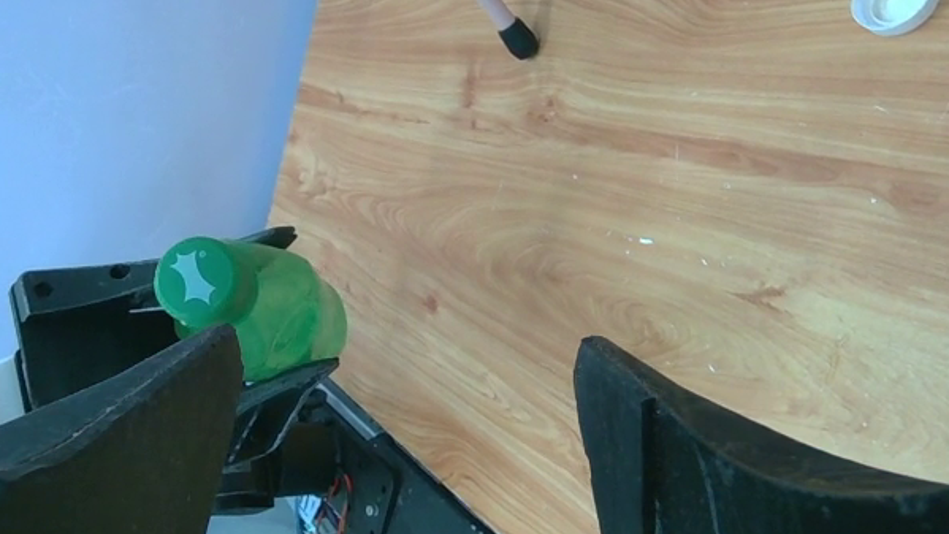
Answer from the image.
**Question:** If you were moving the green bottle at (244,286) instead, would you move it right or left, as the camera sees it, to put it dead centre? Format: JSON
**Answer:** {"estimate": "right"}

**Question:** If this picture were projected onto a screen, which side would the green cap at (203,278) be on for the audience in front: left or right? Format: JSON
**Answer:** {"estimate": "left"}

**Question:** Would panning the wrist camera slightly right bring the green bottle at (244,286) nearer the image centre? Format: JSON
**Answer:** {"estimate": "no"}

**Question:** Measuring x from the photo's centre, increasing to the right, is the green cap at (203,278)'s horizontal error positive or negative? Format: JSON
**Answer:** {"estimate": "negative"}

